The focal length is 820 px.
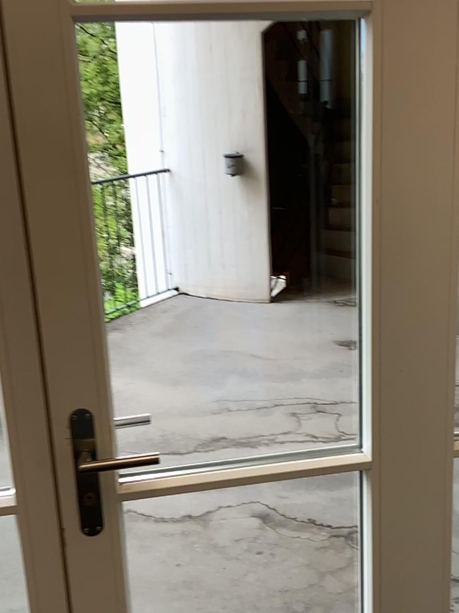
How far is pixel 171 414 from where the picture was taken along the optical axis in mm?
4122

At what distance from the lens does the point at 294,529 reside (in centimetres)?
305

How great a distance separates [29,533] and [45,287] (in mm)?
434

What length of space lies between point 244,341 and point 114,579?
2.68 meters

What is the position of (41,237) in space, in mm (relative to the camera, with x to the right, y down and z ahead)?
(-290, -106, 1278)

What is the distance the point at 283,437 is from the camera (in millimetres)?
3936

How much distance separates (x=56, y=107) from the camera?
124cm

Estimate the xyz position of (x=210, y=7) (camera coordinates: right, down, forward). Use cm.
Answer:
(-3, -47, 130)

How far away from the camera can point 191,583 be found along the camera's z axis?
2725 mm

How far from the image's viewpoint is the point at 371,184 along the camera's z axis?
1368 mm

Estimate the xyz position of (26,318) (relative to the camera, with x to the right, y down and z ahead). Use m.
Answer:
(-0.32, 0.02, 1.30)

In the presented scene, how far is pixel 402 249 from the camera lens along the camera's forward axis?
54.7 inches

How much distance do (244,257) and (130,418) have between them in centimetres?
99

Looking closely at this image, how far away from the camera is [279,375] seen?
4167 millimetres

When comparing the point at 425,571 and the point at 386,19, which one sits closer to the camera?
the point at 386,19

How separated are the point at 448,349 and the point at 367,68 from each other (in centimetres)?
51

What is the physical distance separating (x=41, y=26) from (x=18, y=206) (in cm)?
27

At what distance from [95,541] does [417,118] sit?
0.91 meters

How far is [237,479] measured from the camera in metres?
1.40
